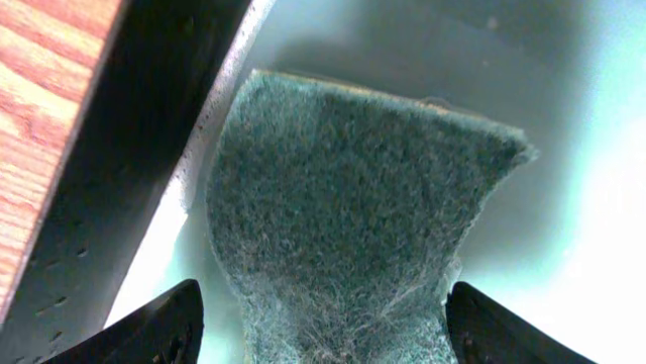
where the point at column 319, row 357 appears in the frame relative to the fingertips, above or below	below
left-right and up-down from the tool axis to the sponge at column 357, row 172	8 millimeters to the right, 43 millimeters up
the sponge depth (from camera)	71 millimeters
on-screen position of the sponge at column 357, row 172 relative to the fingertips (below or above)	above
